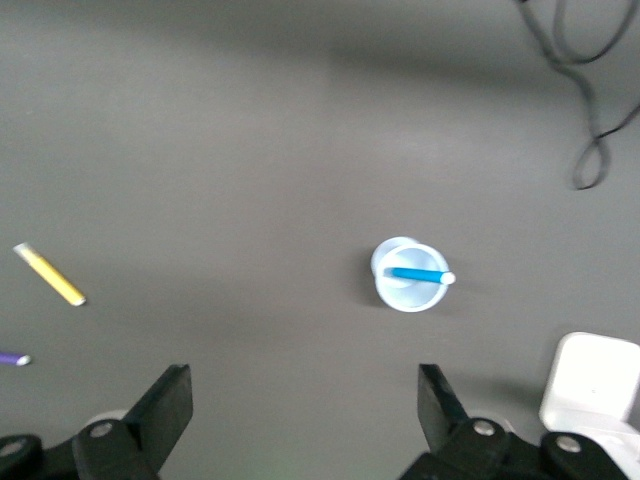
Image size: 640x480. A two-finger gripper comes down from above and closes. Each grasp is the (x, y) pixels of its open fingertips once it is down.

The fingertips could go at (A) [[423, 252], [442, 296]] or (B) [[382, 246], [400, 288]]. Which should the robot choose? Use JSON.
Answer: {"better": "A", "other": "slips"}

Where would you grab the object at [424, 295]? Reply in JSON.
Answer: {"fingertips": [[409, 317], [445, 261]]}

